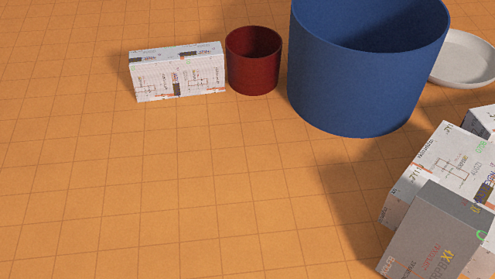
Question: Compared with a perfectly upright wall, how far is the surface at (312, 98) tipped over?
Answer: 2°

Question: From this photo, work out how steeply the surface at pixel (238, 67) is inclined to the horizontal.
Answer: 88°

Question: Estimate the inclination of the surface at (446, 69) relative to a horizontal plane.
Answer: 0°

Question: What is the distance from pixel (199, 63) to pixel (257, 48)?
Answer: 0.08 m

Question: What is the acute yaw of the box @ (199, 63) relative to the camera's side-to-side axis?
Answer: 11°

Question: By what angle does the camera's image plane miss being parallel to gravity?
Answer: 47°

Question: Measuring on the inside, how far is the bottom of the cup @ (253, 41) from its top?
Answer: 0.05 m

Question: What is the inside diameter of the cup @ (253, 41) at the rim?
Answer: 0.06 m

